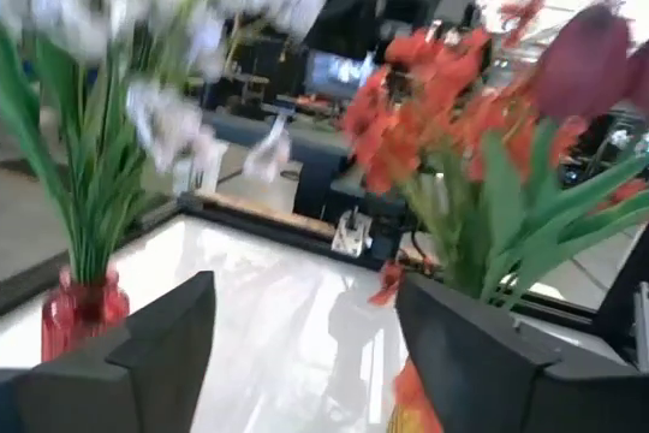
Q: Which is closer to the gripper's fingertips, the dark red tulip at (581, 71) or the red ribbed vase at (84, 308)?
A: The dark red tulip.
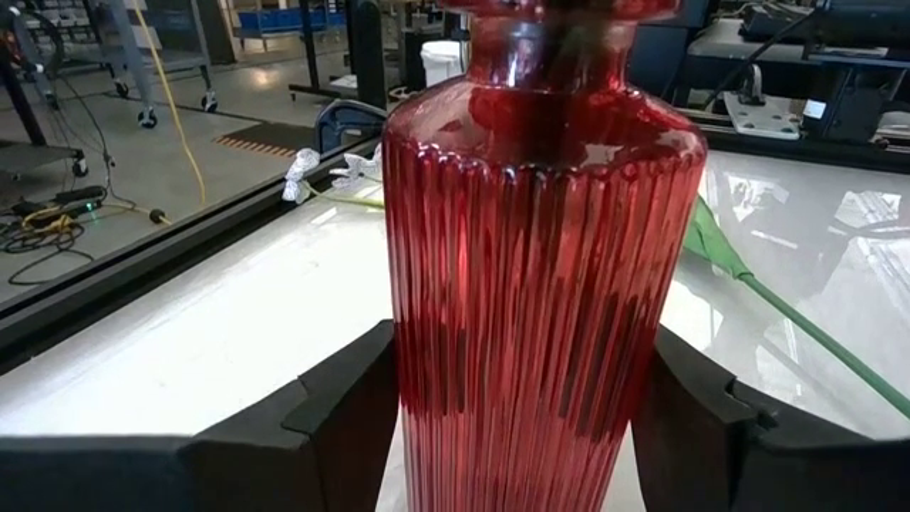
Q: Which is closer to the gripper's fingertips, the green stem at (850, 361) or the red vase at (545, 162)?
A: The red vase.
